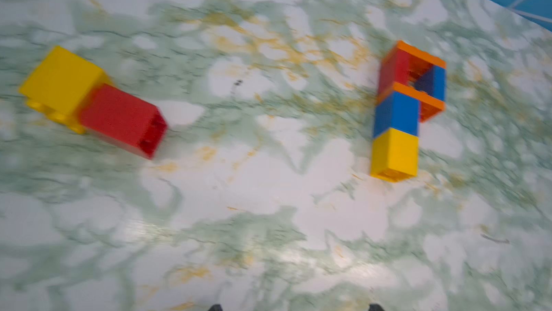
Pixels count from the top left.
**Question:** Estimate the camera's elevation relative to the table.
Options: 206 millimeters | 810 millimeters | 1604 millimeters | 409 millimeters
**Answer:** 206 millimeters

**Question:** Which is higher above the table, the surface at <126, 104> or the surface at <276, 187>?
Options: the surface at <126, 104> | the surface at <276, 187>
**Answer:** the surface at <126, 104>

